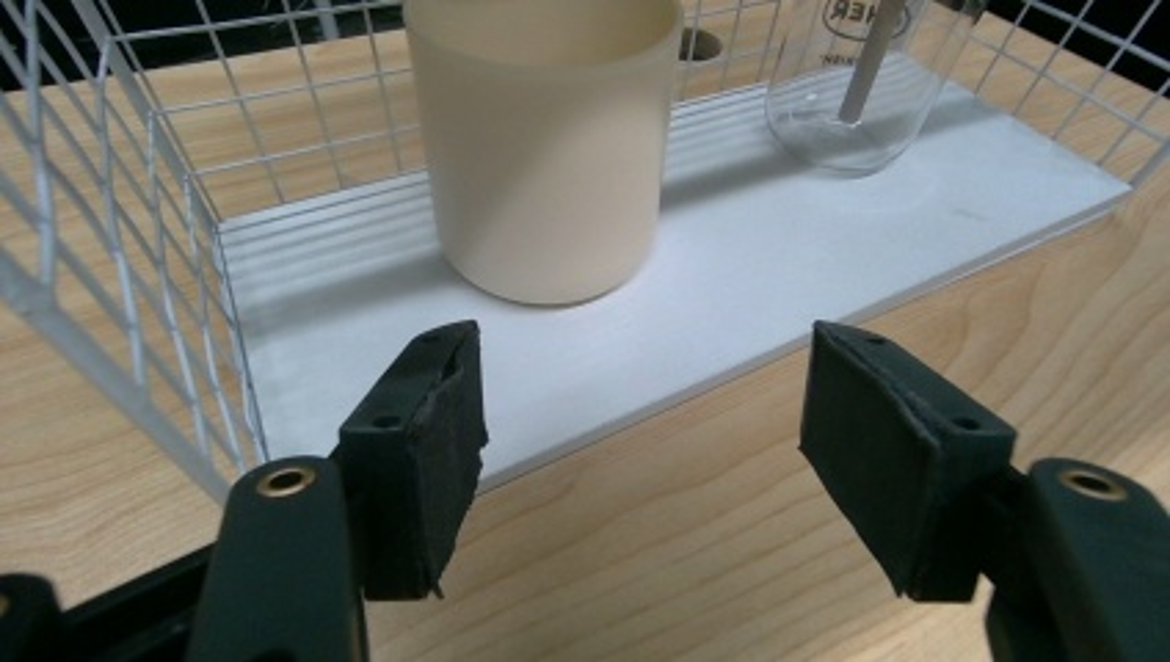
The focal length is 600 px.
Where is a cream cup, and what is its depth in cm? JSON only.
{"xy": [542, 136], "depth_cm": 16.5}
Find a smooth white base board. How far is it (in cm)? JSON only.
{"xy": [771, 291], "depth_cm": 23.2}
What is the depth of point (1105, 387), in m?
0.232
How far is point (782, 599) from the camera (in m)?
0.176
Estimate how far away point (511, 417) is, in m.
0.191
